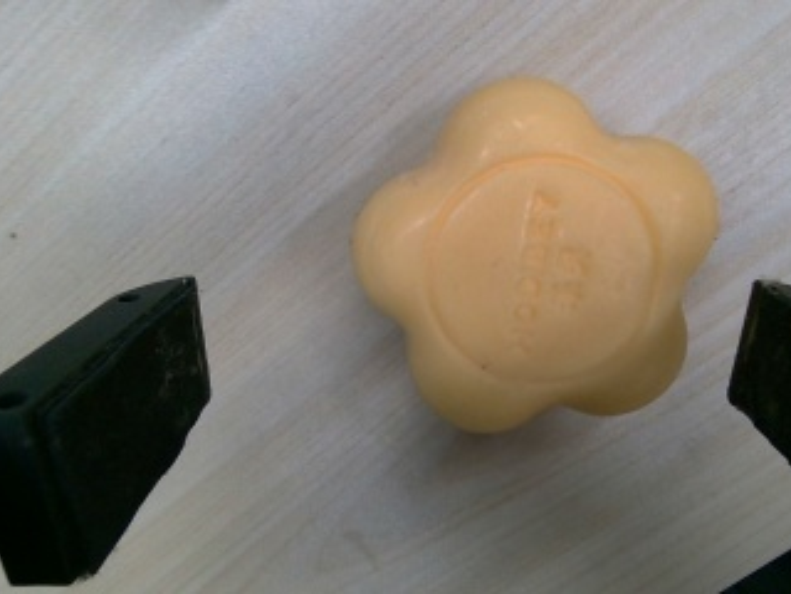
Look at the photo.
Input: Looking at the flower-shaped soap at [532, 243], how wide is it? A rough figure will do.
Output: 6 centimeters
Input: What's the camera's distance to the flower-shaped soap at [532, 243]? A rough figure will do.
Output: 9 centimeters
